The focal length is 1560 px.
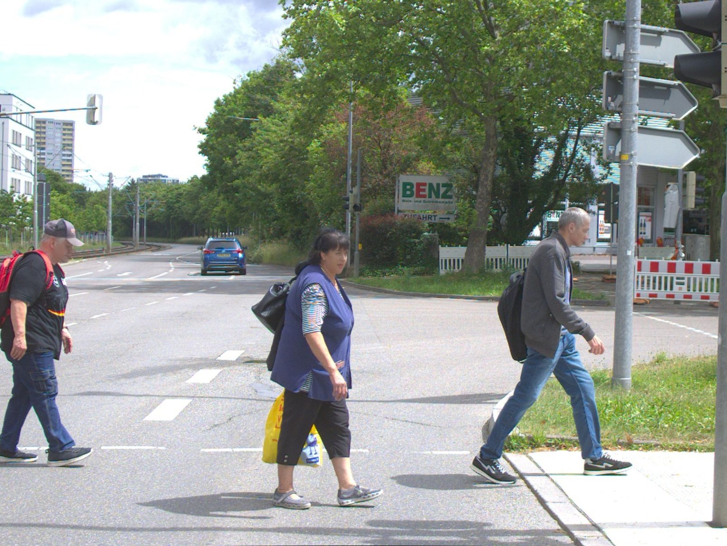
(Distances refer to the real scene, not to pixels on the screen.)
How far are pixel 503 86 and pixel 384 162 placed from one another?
14925mm

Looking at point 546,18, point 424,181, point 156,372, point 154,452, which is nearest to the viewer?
point 154,452

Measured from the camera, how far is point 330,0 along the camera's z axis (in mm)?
41732

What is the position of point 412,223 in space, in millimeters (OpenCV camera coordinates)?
(1695, -1688, 53834)

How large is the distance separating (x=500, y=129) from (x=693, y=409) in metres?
34.3

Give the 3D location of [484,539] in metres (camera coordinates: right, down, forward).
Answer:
(0.62, 1.36, 8.04)

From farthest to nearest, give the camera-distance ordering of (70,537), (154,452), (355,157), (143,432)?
1. (355,157)
2. (143,432)
3. (154,452)
4. (70,537)

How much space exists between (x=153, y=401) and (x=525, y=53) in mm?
27717

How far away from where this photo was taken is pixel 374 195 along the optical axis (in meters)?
58.6

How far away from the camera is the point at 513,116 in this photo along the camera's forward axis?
166 feet

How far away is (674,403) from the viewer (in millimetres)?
13172

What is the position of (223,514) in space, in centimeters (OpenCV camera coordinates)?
(-78, 134, 869)

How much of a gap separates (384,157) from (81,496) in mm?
51026

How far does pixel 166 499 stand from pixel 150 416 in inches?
150

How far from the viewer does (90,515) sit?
342 inches

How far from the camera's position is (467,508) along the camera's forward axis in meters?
9.05

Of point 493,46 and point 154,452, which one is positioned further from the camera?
point 493,46

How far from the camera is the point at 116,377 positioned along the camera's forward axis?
16241mm

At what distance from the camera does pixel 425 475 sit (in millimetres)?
10237

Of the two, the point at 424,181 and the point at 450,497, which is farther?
the point at 424,181

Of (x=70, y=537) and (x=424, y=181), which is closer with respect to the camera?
(x=70, y=537)

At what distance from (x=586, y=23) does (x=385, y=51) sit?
27.6ft

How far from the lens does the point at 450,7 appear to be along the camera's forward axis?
156 ft
